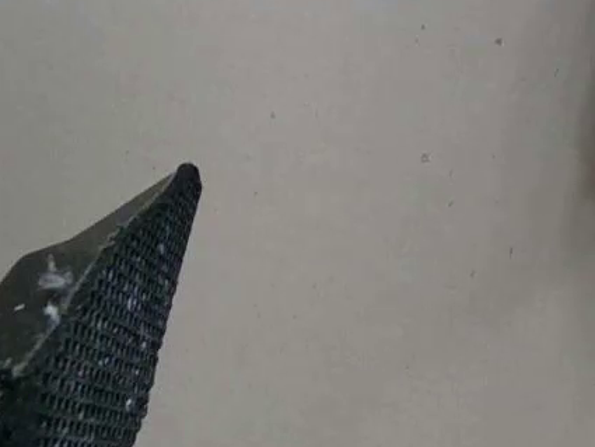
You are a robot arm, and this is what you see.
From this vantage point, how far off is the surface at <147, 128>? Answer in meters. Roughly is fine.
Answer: 0.43 meters
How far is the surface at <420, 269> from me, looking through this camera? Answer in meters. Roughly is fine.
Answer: 0.44 meters
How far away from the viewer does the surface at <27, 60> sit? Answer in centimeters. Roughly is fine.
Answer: 43 centimeters
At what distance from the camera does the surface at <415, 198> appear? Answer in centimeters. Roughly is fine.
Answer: 42 centimeters
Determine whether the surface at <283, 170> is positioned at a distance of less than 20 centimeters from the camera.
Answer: nope
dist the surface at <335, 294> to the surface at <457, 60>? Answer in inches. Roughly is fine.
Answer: 6 inches
